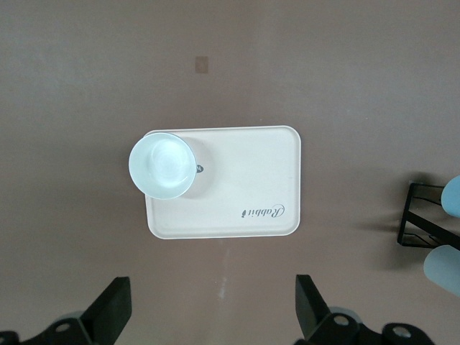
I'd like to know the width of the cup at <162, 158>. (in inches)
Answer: About 4.8 in.
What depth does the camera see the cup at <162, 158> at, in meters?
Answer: About 0.528 m.
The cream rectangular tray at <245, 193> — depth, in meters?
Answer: About 0.557 m.
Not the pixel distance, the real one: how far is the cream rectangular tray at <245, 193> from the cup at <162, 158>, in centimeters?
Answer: About 17.6 cm.
